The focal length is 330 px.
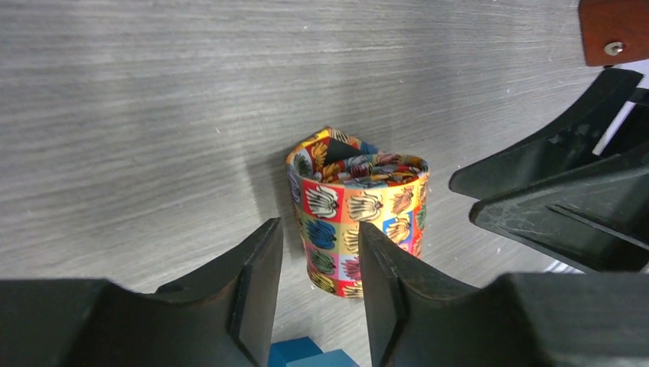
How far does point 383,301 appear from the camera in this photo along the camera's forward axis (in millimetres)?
81

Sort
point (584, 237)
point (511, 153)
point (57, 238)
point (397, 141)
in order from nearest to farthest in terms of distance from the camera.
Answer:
point (57, 238)
point (584, 237)
point (511, 153)
point (397, 141)

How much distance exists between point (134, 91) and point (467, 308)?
15.6 cm

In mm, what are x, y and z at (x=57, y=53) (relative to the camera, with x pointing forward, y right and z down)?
(127, -104, -51)

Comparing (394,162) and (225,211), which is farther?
(394,162)

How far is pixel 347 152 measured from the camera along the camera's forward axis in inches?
8.51

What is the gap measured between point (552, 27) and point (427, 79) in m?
0.22

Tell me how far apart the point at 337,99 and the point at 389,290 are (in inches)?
6.28

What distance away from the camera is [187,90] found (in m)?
0.16

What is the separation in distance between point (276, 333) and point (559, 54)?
44.1cm

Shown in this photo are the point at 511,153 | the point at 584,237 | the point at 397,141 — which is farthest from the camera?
the point at 397,141

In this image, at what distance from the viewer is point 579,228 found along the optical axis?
0.17 metres

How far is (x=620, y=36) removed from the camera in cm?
39.3

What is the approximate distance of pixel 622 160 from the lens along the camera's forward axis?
0.15 m

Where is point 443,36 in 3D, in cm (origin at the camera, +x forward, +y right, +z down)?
(26.0, 9.4, -11.7)

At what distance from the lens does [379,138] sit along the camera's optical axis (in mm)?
243

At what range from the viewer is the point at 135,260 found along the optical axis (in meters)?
0.16

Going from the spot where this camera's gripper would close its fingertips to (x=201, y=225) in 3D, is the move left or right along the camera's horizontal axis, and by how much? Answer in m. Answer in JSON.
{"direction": "left", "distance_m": 0.063}

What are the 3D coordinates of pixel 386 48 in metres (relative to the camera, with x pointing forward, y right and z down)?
(0.228, 0.043, -0.094)

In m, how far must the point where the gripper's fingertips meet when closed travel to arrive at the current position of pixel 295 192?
0.04

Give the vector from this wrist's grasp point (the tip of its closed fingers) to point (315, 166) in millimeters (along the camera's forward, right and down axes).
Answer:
(53, -2, -29)

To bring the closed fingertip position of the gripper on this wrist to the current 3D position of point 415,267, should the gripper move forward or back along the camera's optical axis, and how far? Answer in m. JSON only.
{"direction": "back", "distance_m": 0.061}

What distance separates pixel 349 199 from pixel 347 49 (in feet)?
0.34

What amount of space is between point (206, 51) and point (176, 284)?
123 mm

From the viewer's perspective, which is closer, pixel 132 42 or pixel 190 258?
pixel 132 42

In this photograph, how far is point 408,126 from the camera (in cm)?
25.8

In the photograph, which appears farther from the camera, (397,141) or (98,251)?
(397,141)
